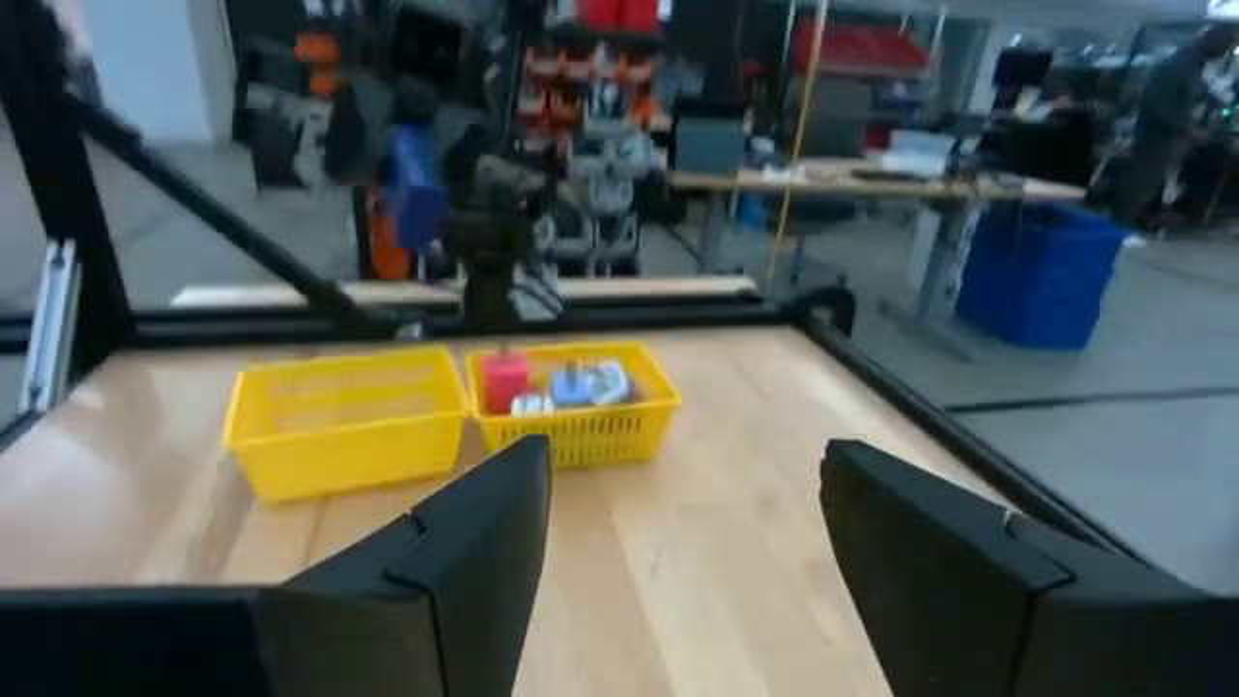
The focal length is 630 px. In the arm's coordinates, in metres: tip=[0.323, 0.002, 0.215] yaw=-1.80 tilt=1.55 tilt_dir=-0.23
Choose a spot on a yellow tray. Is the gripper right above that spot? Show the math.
Yellow tray: at (376, 444)
Going straight down, the gripper lands: below the picture
Error right in the picture ≈ -0.169 m
Error up in the picture ≈ 0.265 m
Picture right, in the arm's axes = (cos(yaw), sin(yaw)) = (cos(-1.80), sin(-1.80)) = (-0.227, -0.974)
Picture up, in the arm's axes = (-sin(yaw), cos(yaw)) = (0.974, -0.227)
Move = error right × picture right + error up × picture up = -0.169 × (-0.227, -0.974) + 0.265 × (0.974, -0.227) = (0.296, 0.104) m
Goal = tip + move = (0.323, 0.002) + (0.296, 0.104) = (0.619, 0.106) m
Distance to move = √(0.296² + 0.104²) = 0.314 m
Lined up (within 0.02 m)? 0.314 ≥ 0.02, so no
